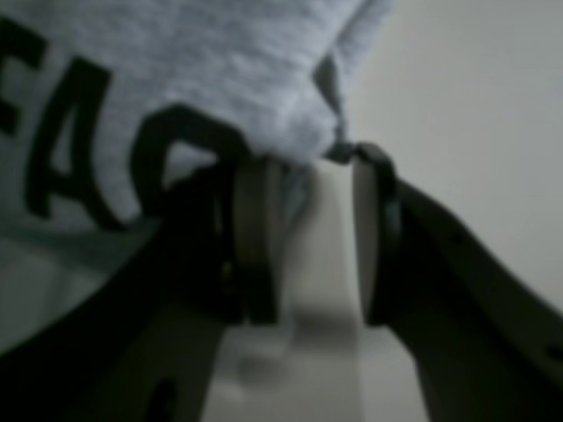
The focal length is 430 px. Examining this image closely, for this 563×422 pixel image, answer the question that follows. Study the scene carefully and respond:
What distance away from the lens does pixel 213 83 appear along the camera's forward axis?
0.120 meters

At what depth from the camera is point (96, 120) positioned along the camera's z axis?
0.137 m

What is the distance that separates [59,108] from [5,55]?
0.027 meters

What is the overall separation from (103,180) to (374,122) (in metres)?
0.087

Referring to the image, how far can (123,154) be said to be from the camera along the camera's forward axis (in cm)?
13.6

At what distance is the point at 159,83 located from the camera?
12.8cm

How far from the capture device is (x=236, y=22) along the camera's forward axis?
11.9cm

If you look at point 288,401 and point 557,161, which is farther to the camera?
point 288,401

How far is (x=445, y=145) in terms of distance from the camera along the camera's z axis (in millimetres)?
122

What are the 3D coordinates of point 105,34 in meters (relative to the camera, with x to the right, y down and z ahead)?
(-0.052, -0.053, 0.131)

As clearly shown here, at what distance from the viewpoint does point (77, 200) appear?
0.146 metres

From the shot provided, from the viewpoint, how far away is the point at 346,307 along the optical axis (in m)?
0.140

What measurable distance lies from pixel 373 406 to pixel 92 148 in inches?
4.88

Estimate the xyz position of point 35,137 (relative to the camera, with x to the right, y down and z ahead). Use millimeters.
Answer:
(-80, -24, 146)

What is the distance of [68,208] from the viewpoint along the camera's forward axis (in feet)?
0.488

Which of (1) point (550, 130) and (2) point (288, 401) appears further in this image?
(2) point (288, 401)

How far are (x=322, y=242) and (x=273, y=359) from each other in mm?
46

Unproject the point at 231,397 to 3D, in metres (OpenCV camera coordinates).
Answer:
(-0.018, 0.067, 0.157)

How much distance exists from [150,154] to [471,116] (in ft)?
0.313

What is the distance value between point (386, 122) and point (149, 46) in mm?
73
